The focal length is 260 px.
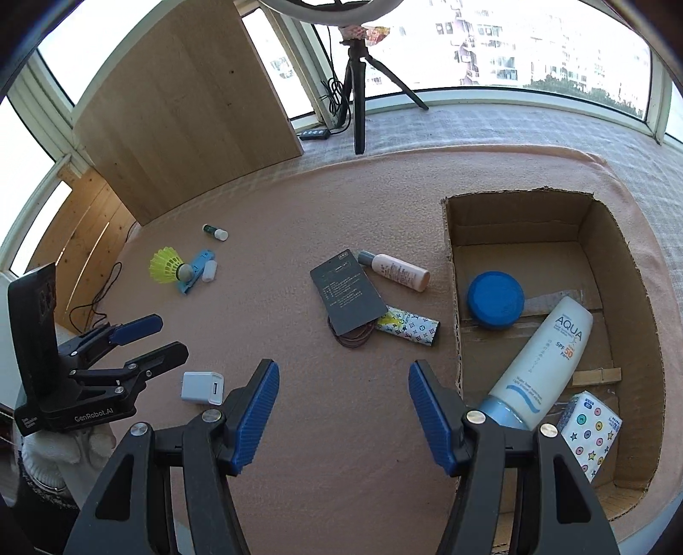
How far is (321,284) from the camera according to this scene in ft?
0.889

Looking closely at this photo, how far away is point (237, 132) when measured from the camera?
1.269ft

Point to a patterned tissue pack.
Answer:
(591, 433)

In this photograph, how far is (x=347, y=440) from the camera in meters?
0.194

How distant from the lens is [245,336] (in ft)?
0.908

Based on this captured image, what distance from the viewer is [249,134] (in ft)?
1.285

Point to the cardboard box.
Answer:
(631,273)

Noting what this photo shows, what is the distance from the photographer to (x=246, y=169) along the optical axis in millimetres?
456

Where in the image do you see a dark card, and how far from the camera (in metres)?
[348, 293], 0.249 metres

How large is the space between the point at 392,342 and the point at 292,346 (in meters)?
0.096

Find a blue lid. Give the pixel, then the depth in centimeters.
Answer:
(495, 305), 18.3 centimeters

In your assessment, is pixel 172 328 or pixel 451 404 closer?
pixel 451 404

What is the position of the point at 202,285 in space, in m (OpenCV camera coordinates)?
(-0.204, -0.016, 0.346)

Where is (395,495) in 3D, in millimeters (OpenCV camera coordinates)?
(40, 155, 160)

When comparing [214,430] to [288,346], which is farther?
[288,346]

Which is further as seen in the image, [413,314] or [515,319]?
[413,314]

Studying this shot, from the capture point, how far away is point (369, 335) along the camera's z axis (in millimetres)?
224

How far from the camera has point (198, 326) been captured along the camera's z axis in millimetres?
310

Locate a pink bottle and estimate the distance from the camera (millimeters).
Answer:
[399,271], 230 millimeters

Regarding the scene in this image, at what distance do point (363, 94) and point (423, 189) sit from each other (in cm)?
19.0

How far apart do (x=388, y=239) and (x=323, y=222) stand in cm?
9.2

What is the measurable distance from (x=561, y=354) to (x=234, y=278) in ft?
1.182

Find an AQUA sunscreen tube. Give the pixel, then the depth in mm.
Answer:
(542, 363), 141 mm
